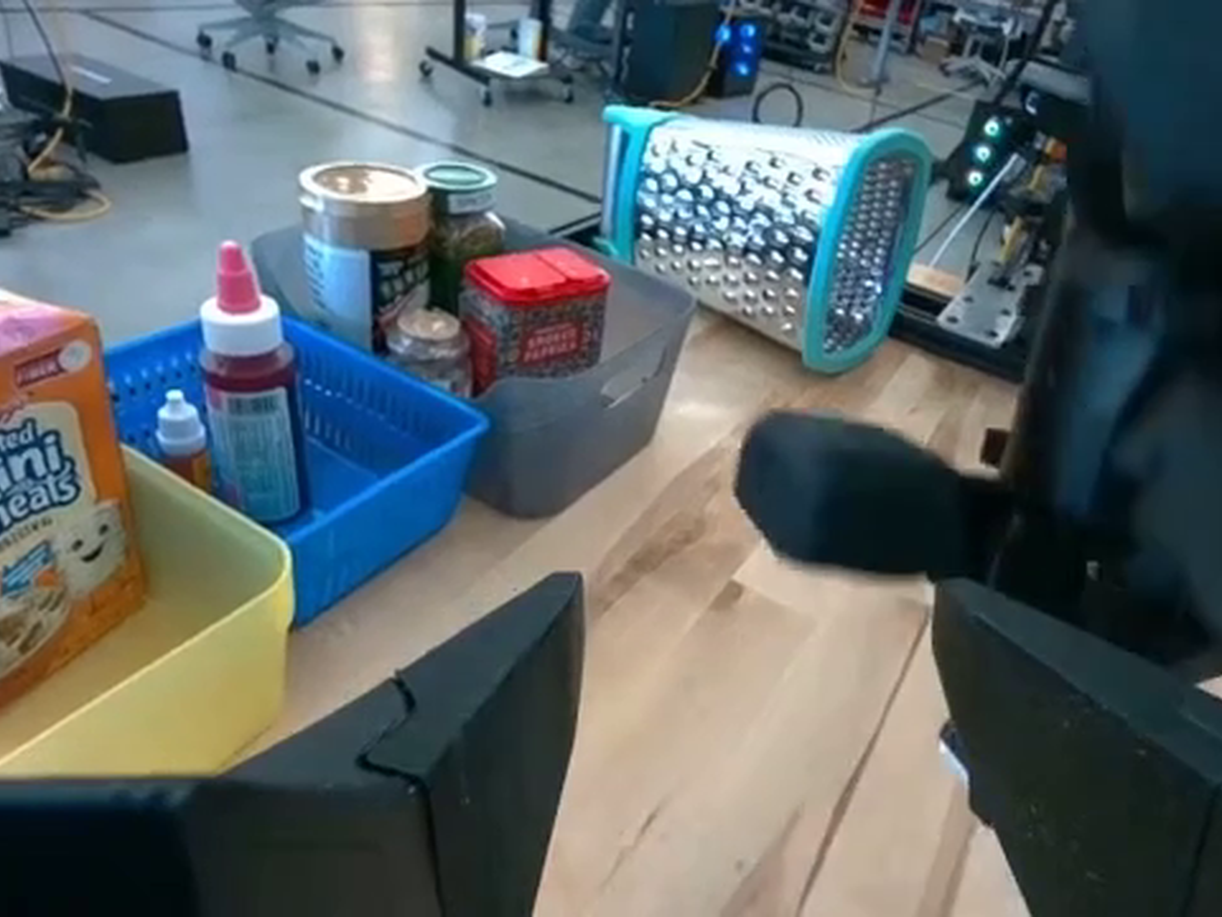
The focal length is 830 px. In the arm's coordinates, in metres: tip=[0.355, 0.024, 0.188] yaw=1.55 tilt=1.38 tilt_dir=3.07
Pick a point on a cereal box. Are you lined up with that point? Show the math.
Cereal box: pixel (3, 571)
Going straight down, the gripper lands: below the image
Gap right in the image ≈ -0.194 m
Gap up in the image ≈ 0.113 m
Image right, in the arm's axes = (cos(yaw), sin(yaw)) = (cos(1.55), sin(1.55)) = (0.021, 1.000)
Image up, in the arm's axes = (-sin(yaw), cos(yaw)) = (-1.000, 0.021)
Move = gap right · image right + gap up · image up = -0.194 · (0.021, 1.000) + 0.113 · (-1.000, 0.021) = (-0.117, -0.192) m
Goal = tip + move = (0.355, 0.024) + (-0.117, -0.192) = (0.238, -0.168) m
Distance to move = √((-0.117)² + (-0.192)²) = 0.225 m
Lined up (within 0.02 m)? 0.225 ≥ 0.02, so no
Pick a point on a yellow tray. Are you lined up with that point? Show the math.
Yellow tray: pixel (161, 701)
Going straight down, the gripper lands: below the image
Gap right in the image ≈ -0.129 m
Gap up in the image ≈ 0.074 m
Image right, in the arm's axes = (cos(yaw), sin(yaw)) = (cos(1.55), sin(1.55)) = (0.021, 1.000)
Image up, in the arm's axes = (-sin(yaw), cos(yaw)) = (-1.000, 0.021)
Move = gap right · image right + gap up · image up = -0.129 · (0.021, 1.000) + 0.074 · (-1.000, 0.021) = (-0.077, -0.127) m
Goal = tip + move = (0.355, 0.024) + (-0.077, -0.127) = (0.278, -0.103) m
Distance to move = √((-0.077)² + (-0.127)²) = 0.149 m
Lined up (within 0.02 m)? 0.149 ≥ 0.02, so no
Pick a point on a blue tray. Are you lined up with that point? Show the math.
Blue tray: pixel (393, 434)
Going straight down, the gripper lands: below the image
Gap right in the image ≈ -0.116 m
Gap up in the image ≈ 0.249 m
Image right, in the arm's axes = (cos(yaw), sin(yaw)) = (cos(1.55), sin(1.55)) = (0.021, 1.000)
Image up, in the arm's axes = (-sin(yaw), cos(yaw)) = (-1.000, 0.021)
Move = gap right · image right + gap up · image up = -0.116 · (0.021, 1.000) + 0.249 · (-1.000, 0.021) = (-0.251, -0.111) m
Goal = tip + move = (0.355, 0.024) + (-0.251, -0.111) = (0.104, -0.087) m
Distance to move = √((-0.251)² + (-0.111)²) = 0.274 m
Lined up (within 0.02 m)? 0.274 ≥ 0.02, so no
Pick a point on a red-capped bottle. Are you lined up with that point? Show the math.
Red-capped bottle: pixel (248, 360)
Going straight down, the gripper lands: below the image
Gap right in the image ≈ -0.161 m
Gap up in the image ≈ 0.207 m
Image right, in the arm's axes = (cos(yaw), sin(yaw)) = (cos(1.55), sin(1.55)) = (0.021, 1.000)
Image up, in the arm's axes = (-sin(yaw), cos(yaw)) = (-1.000, 0.021)
Move = gap right · image right + gap up · image up = -0.161 · (0.021, 1.000) + 0.207 · (-1.000, 0.021) = (-0.210, -0.157) m
Goal = tip + move = (0.355, 0.024) + (-0.210, -0.157) = (0.145, -0.133) m
Distance to move = √((-0.210)² + (-0.157)²) = 0.262 m
Lined up (within 0.02 m)? 0.262 ≥ 0.02, so no
